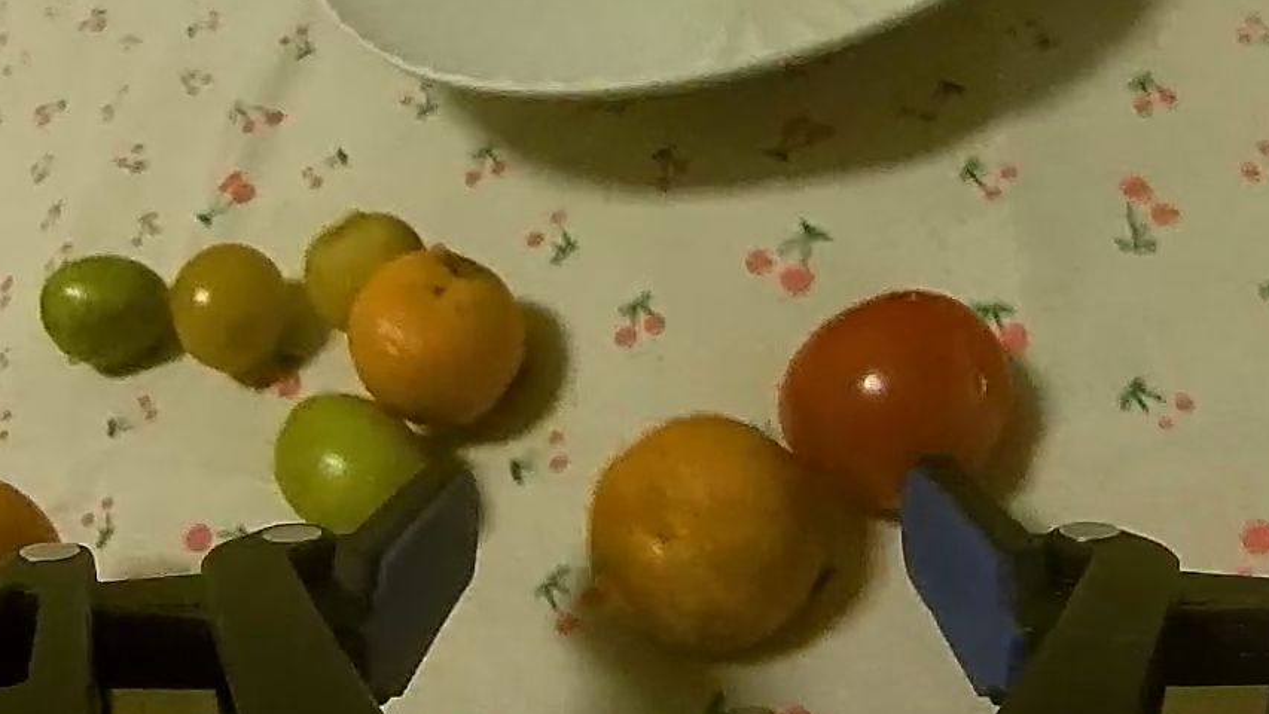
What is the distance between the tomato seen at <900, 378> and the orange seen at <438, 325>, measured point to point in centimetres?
8.8 cm
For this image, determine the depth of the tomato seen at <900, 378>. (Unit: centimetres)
16.5 cm
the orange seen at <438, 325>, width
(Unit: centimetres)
3.5 cm
